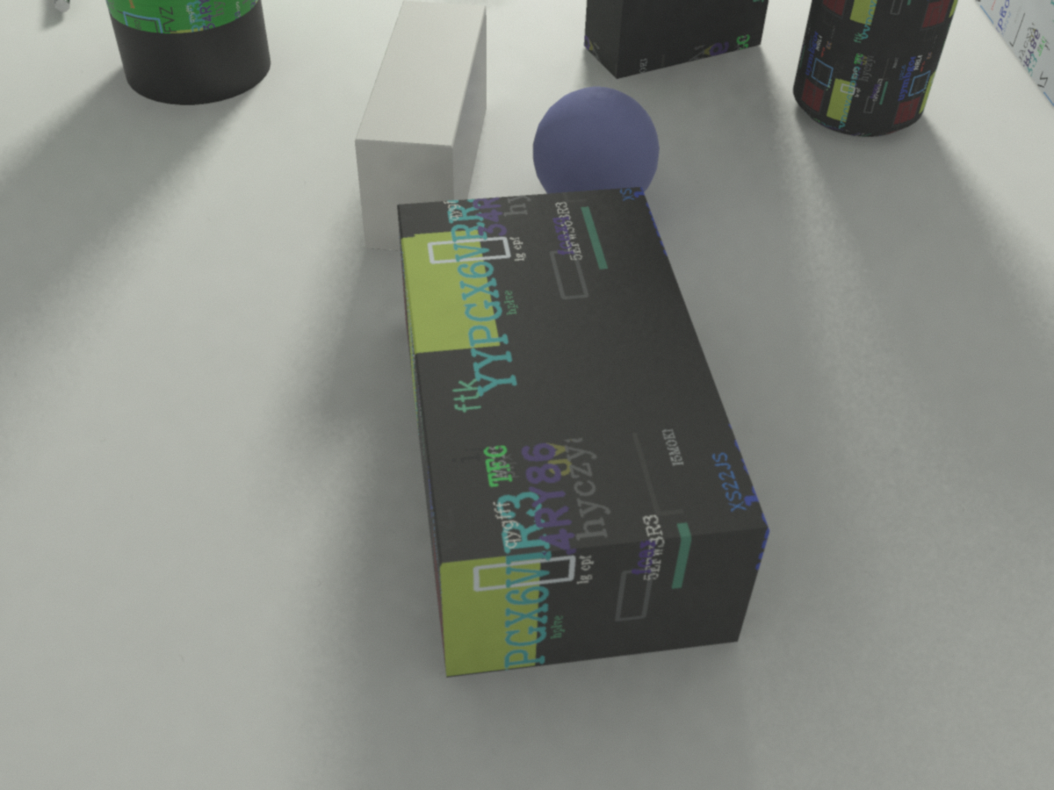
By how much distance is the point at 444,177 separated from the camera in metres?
0.471

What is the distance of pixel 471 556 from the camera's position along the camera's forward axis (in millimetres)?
314

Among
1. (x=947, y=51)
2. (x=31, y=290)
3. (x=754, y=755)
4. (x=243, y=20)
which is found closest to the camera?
(x=754, y=755)

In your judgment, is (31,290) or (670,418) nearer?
(670,418)

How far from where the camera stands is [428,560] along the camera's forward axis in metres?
0.387

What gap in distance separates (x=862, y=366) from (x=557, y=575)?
0.639 ft

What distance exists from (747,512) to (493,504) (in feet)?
0.241

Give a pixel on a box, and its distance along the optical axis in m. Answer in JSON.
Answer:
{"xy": [569, 435], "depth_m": 0.347}

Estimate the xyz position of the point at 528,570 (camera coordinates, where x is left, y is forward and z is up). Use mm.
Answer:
(0, 320, -50)

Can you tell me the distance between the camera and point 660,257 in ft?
1.336

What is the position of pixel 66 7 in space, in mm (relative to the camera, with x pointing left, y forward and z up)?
(259, 638, 218)

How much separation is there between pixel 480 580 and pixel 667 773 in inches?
3.25

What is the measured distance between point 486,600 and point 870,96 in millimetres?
351

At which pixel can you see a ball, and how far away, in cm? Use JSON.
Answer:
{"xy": [595, 143], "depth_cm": 48.1}

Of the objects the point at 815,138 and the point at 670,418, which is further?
the point at 815,138

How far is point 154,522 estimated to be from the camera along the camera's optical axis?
39.6cm

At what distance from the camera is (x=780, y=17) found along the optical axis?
0.659 m

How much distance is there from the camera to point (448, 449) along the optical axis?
0.342 meters

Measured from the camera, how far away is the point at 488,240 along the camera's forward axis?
0.412m
